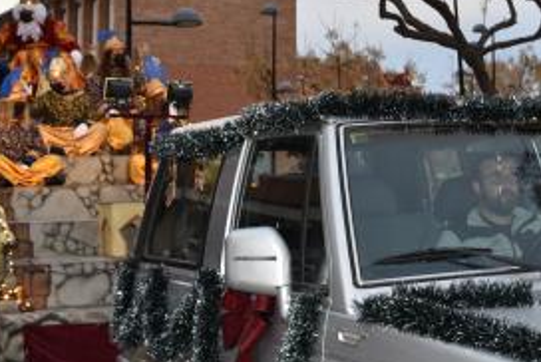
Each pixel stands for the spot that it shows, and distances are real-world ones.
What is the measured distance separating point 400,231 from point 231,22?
53.5 m

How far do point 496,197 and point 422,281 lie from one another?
0.49m

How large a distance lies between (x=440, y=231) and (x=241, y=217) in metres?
1.08

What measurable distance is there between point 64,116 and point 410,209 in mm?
9378

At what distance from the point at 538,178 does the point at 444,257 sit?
0.51 meters

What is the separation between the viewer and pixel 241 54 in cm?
5642

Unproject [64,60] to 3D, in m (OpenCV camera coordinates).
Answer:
(-2.42, -1.42, 13.71)

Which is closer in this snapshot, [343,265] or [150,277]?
[343,265]

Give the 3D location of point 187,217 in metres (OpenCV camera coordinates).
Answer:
(-0.38, 0.17, 5.38)

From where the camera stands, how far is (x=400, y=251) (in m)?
3.81

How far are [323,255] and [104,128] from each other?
356 inches

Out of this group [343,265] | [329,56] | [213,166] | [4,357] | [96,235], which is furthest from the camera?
[329,56]

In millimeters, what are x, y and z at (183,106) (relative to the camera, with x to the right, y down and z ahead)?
(-933, -811, 12534)

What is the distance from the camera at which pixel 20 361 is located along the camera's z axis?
8.75m

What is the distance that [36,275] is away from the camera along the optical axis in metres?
9.26

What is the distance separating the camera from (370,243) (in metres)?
3.81

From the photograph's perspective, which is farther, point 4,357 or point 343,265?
point 4,357

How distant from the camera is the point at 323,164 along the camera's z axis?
4.02 meters

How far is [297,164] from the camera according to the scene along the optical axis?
427 centimetres

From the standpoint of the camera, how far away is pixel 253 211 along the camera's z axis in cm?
462

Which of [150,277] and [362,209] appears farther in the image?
[150,277]

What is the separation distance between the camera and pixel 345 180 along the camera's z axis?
155 inches

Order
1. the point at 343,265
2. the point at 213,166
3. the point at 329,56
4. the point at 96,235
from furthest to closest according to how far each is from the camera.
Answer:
the point at 329,56
the point at 96,235
the point at 213,166
the point at 343,265
